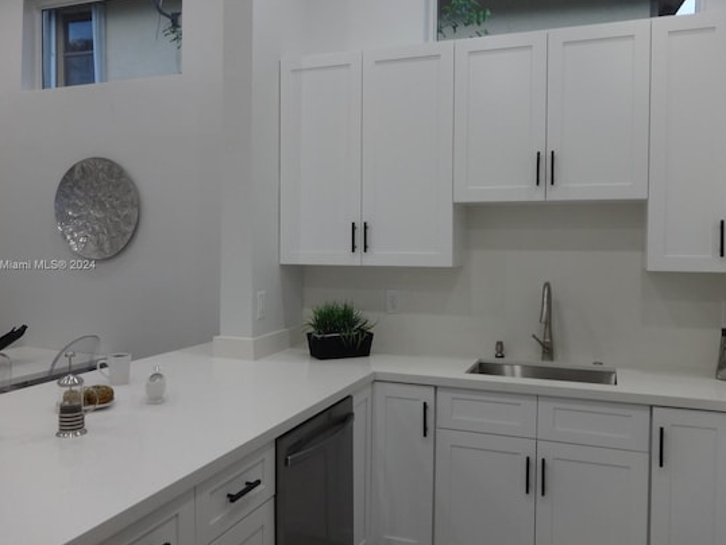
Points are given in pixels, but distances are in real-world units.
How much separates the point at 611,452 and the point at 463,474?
578 millimetres

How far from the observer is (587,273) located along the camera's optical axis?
2.82 m

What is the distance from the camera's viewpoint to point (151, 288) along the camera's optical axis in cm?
372

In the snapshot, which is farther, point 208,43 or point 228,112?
point 208,43

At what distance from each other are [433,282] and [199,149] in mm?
1636

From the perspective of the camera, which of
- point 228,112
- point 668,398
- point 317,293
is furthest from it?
point 317,293

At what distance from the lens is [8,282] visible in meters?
4.10

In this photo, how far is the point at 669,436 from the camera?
222cm

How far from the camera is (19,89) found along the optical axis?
161 inches

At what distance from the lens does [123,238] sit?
12.3 feet

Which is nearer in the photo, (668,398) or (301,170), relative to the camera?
(668,398)

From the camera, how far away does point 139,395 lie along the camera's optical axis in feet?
6.75

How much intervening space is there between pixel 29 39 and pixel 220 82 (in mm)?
1637

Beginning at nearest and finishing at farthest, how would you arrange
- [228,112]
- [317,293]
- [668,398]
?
[668,398] < [228,112] < [317,293]

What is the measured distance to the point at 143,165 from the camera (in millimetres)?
3738

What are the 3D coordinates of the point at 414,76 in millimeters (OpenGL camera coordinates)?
(237, 898, -2773)

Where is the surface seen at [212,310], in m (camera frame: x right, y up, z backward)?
(-0.89, -0.23, -3.59)

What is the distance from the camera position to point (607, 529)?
2311 millimetres

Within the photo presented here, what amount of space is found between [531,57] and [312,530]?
2.06 metres

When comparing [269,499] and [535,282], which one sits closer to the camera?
[269,499]

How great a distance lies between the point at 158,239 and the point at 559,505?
8.67 feet

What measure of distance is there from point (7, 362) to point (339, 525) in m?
2.27

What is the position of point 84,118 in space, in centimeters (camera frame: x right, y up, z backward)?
(-181, 100, -390)
